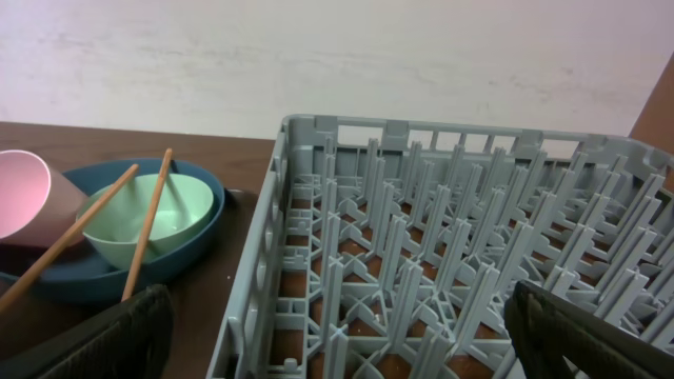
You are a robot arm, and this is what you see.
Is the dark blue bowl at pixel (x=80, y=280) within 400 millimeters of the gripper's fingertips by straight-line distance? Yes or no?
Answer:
yes
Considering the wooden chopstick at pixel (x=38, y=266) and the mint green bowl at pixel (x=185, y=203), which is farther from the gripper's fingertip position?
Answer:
the mint green bowl
